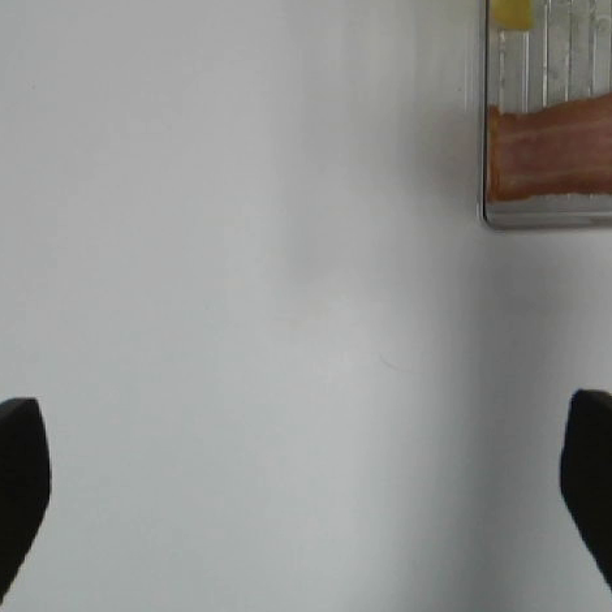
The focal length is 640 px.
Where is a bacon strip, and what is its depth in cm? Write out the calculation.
Location: (581, 146)
Endpoints: (566, 103), (572, 192)
Size in pixels = sqrt((572 - 566)^2 + (192 - 103)^2) = 89 px
Actual size: about 4.5 cm
Distance = focal length * actual size / size in pixels = 640 * 4.5 / 89 = 32.4 cm
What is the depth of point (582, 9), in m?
0.324
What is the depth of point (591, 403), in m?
0.111
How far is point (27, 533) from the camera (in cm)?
11.2
